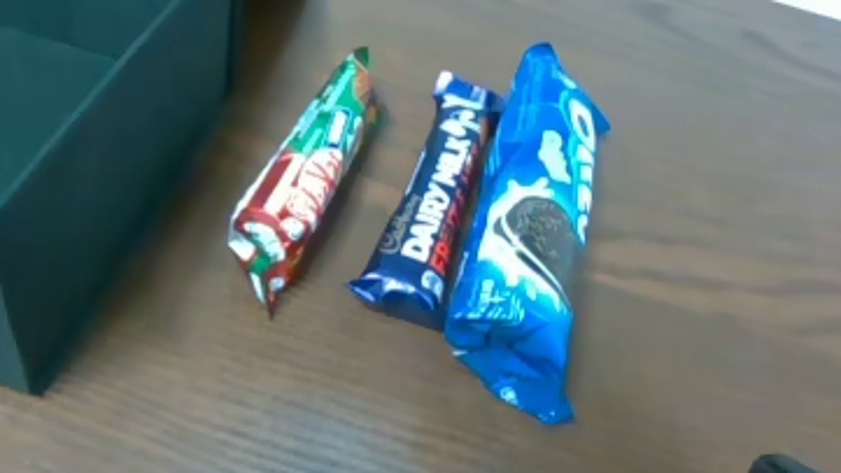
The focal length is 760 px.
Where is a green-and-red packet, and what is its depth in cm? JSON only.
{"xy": [287, 199], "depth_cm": 28.6}
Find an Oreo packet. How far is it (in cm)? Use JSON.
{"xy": [511, 315], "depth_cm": 24.7}
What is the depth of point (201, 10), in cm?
28.8
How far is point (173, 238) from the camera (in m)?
0.297
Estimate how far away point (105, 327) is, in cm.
26.4
